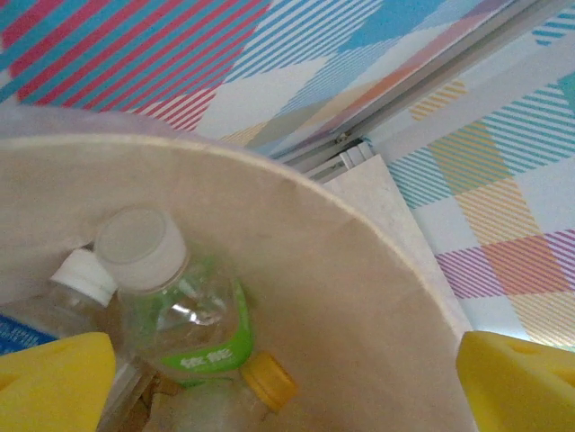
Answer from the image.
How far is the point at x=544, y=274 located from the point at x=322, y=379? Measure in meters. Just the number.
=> 0.429
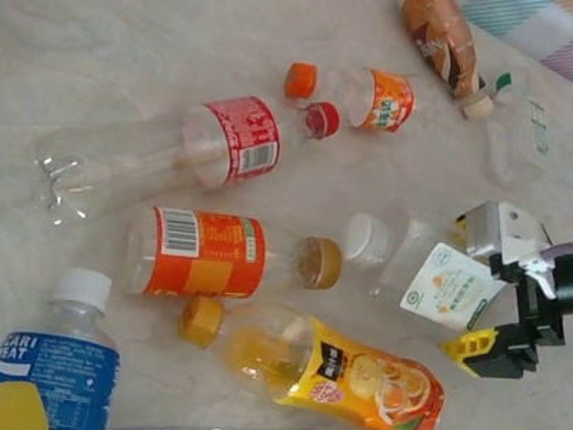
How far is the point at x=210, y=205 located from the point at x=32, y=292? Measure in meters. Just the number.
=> 0.139
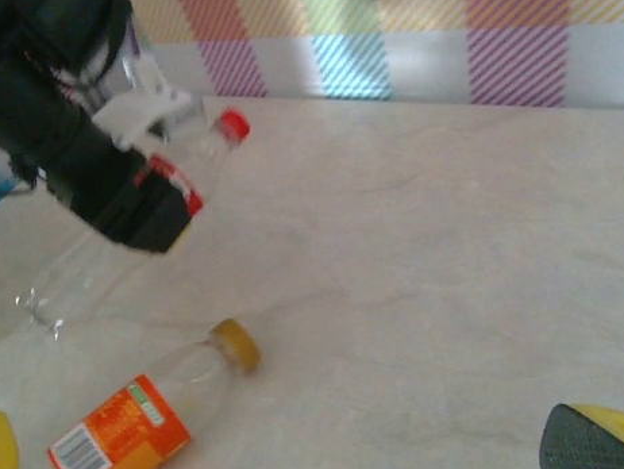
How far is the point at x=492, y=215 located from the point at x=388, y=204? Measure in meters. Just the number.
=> 0.090
